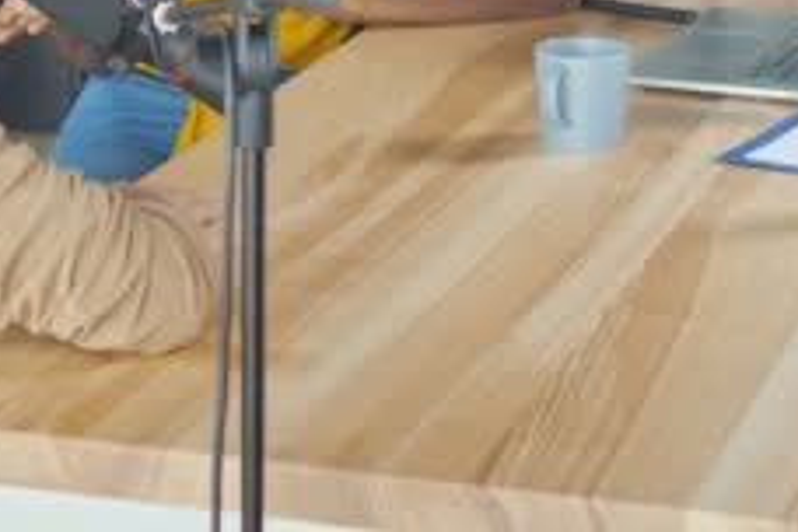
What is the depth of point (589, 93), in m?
2.643
